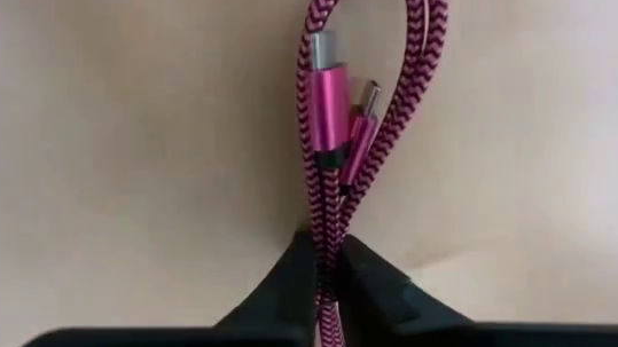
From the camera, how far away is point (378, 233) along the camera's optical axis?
0.11 meters

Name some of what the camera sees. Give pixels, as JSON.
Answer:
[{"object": "pink braided cable", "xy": [322, 148]}]

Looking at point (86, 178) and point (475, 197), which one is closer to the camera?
point (86, 178)

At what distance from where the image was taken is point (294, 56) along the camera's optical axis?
3.53 inches

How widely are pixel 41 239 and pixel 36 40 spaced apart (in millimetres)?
52

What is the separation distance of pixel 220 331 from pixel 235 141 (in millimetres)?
66

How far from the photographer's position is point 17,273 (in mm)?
98

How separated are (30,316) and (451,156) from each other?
0.13m

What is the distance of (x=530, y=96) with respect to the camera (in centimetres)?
10.6

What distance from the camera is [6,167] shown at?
8.7cm

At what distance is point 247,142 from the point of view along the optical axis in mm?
96

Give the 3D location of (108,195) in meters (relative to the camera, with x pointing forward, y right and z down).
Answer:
(0.094, -0.052, 0.006)

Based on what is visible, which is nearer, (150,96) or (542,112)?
(150,96)

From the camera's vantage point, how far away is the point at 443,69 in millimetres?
98

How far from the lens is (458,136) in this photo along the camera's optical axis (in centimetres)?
10.6

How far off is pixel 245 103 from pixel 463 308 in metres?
0.11

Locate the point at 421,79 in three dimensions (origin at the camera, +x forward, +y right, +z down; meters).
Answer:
(0.088, 0.026, -0.022)
